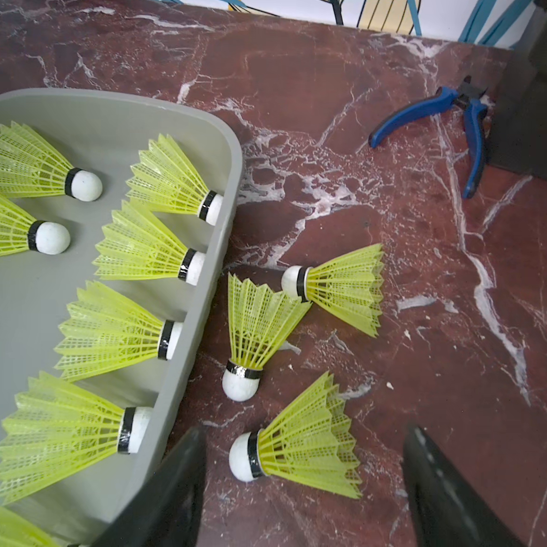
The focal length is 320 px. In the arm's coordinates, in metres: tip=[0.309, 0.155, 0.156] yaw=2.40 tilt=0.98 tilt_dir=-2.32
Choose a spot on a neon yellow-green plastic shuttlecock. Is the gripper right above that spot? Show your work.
Neon yellow-green plastic shuttlecock: pixel (300, 450)
Going straight down, the gripper lands at: (304, 447)
Error right in the picture ~ -0.002 m
Error up in the picture ~ -0.001 m
Picture right, in the arm's axes = (cos(yaw), sin(yaw)) = (cos(2.40), sin(2.40)) = (-0.737, 0.675)
Picture up, in the arm's axes = (-sin(yaw), cos(yaw)) = (-0.675, -0.737)
Move = error right * picture right + error up * picture up = -0.002 * (-0.737, 0.675) + (-0.001) * (-0.675, -0.737) = (0.002, -0.001) m
Target = tip + move = (0.309, 0.155) + (0.002, -0.001) = (0.311, 0.154) m
Length of the move = sqrt(0.002**2 + (-0.001)**2) = 0.002 m
Lined up (within 0.02 m)? 0.002 < 0.02, so yes
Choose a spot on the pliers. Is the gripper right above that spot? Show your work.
Pliers: pixel (450, 98)
Going straight down, the gripper lands at: (304, 447)
Error right in the picture ~ 0.153 m
Error up in the picture ~ 0.305 m
Picture right, in the arm's axes = (cos(yaw), sin(yaw)) = (cos(2.40), sin(2.40)) = (-0.737, 0.675)
Picture up, in the arm's axes = (-sin(yaw), cos(yaw)) = (-0.675, -0.737)
Move = error right * picture right + error up * picture up = 0.153 * (-0.737, 0.675) + 0.305 * (-0.675, -0.737) = (-0.319, -0.122) m
Target = tip + move = (0.309, 0.155) + (-0.319, -0.122) = (-0.010, 0.033) m
Length of the move = sqrt((-0.319)**2 + (-0.122)**2) = 0.342 m
Lined up (within 0.02 m)? 0.342 >= 0.02, so no
